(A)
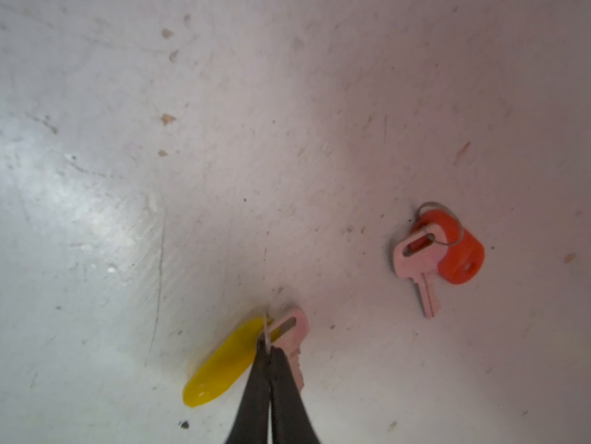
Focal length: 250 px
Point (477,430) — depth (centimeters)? 19
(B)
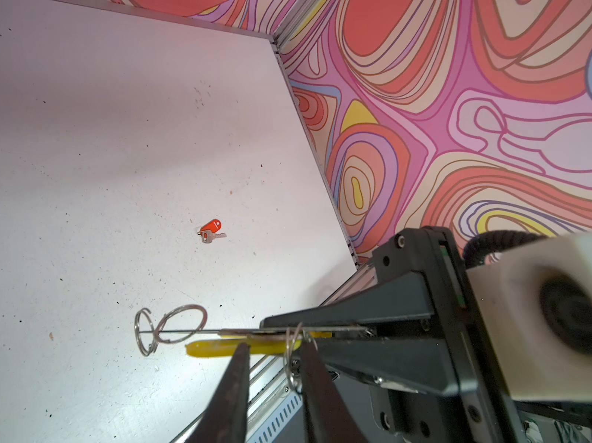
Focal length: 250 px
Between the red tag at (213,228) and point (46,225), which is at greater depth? red tag at (213,228)
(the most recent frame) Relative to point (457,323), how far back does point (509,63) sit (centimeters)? 37
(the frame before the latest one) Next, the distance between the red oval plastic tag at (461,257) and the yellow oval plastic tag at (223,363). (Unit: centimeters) 12
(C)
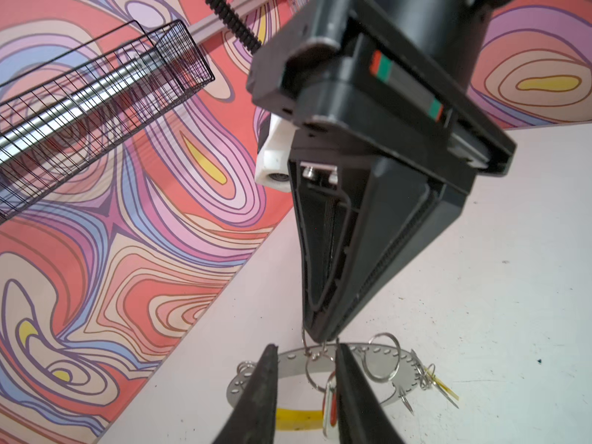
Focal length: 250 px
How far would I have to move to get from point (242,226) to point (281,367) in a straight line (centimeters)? 58
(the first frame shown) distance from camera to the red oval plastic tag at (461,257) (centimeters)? 13
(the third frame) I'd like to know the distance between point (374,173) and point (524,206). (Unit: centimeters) 46
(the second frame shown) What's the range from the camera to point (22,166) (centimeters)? 32
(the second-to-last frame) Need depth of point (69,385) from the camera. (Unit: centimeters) 31
